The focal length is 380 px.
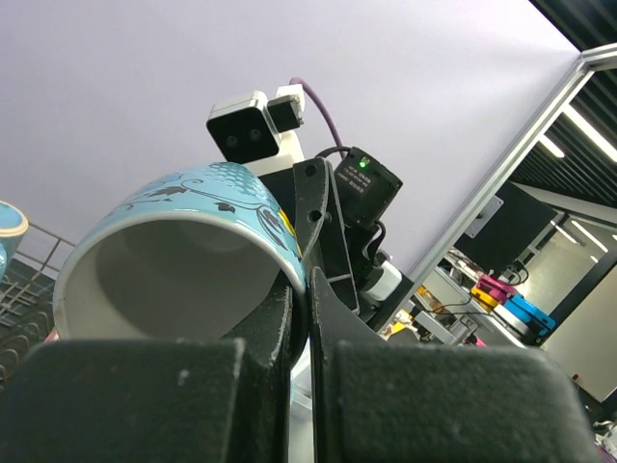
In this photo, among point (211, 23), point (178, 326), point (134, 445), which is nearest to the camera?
point (134, 445)

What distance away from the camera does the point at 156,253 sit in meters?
0.171

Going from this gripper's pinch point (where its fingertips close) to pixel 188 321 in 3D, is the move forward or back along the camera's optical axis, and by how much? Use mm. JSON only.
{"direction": "forward", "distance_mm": 25}

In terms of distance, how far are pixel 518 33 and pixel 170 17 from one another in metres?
0.628

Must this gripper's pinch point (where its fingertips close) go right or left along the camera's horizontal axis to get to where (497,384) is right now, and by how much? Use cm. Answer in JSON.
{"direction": "right", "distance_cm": 2.0}

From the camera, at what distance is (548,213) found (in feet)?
2.757

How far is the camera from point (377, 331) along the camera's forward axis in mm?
625

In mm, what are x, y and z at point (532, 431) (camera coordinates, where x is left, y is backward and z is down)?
(-18, -30, 16)

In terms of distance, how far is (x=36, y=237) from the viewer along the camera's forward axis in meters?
0.724

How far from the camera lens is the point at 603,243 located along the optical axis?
14.624 feet

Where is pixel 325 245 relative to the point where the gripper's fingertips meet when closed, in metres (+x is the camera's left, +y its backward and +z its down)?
(-0.014, -0.093, -0.011)

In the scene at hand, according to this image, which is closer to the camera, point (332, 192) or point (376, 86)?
point (332, 192)

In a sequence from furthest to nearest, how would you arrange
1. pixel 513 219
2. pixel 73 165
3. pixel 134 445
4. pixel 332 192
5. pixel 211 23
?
pixel 513 219
pixel 73 165
pixel 211 23
pixel 332 192
pixel 134 445

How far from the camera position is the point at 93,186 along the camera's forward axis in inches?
27.85

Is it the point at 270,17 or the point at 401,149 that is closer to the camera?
the point at 270,17

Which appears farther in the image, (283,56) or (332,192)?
(283,56)

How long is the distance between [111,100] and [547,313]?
207.67 inches

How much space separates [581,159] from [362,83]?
4.405 metres

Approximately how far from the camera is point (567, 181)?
15.180ft

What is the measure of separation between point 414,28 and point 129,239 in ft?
2.268

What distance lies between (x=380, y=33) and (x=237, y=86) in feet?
0.899

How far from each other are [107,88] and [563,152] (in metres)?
4.697

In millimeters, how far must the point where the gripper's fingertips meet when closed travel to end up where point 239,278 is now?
49

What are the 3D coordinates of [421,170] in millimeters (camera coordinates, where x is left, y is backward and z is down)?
(-224, -752, -126)

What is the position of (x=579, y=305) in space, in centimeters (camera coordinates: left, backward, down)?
(-317.4, -438.9, 84.1)

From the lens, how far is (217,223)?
0.385 feet

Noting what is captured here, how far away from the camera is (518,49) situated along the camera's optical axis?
0.701 metres
